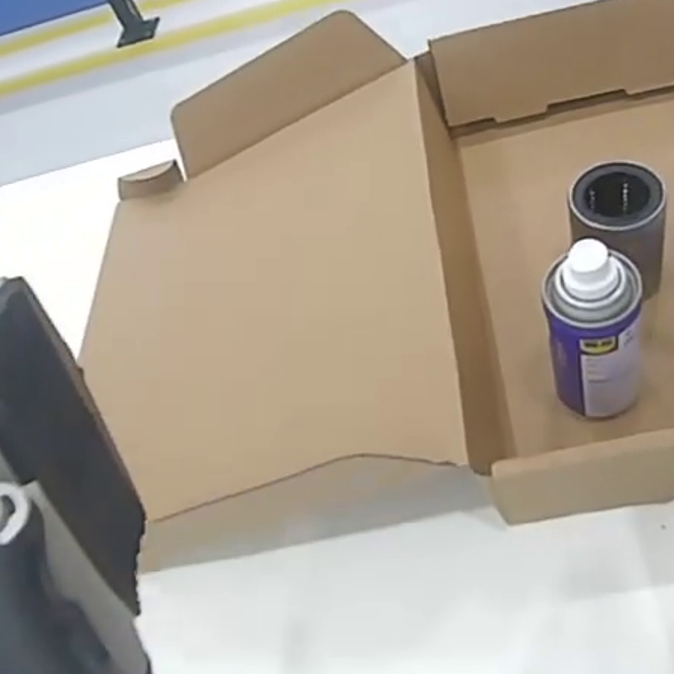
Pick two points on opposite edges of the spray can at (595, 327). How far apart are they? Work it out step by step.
True span: about 3.9 cm
Endpoints: (549, 327), (638, 327)
Span in the image = 638 - 549 = 89 px
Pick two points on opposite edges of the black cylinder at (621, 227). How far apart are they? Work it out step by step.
True span: about 4.7 cm
Endpoints: (571, 225), (664, 229)
Span in the image = sqrt((664 - 571)^2 + (229 - 225)^2) = 93 px
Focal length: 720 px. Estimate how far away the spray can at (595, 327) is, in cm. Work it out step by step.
Distance = focal length * true span / span in the image = 720 * 3.9 / 89 = 31.6 cm
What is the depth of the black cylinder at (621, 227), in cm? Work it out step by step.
Distance = focal length * true span / span in the image = 720 * 4.7 / 93 = 36.4 cm
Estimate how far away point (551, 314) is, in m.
0.323
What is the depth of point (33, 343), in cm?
11.4
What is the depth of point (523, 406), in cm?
39.8
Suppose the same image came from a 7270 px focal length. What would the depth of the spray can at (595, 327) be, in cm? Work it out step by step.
Distance = focal length * true span / span in the image = 7270 * 3.9 / 89 = 318.6 cm
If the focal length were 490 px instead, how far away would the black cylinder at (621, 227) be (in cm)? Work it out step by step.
Distance = focal length * true span / span in the image = 490 * 4.7 / 93 = 24.8 cm
